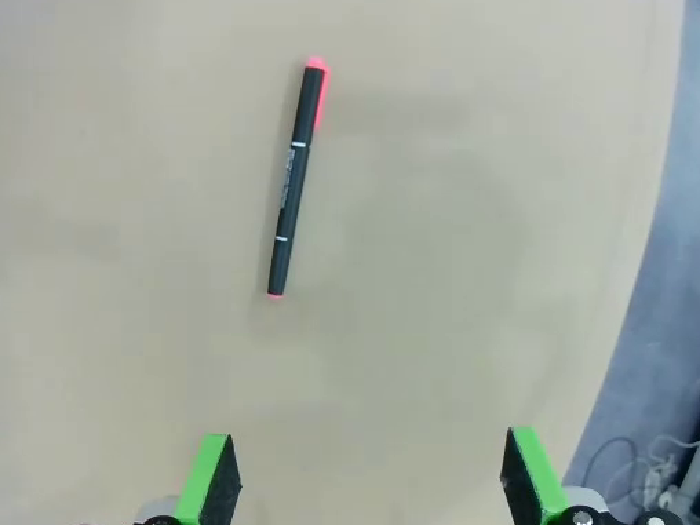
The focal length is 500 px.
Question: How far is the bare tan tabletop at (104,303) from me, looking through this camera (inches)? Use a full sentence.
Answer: From the lens, the bare tan tabletop at (104,303) is about 10.6 in away.

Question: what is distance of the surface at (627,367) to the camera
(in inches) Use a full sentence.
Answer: The estimated depth of the surface at (627,367) from the camera is 57.3 in.

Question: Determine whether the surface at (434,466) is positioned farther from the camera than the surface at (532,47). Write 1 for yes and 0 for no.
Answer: 1

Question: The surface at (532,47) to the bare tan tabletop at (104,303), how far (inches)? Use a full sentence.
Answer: The bare tan tabletop at (104,303) lies at a distance from the surface at (532,47) of about 11.9 in.

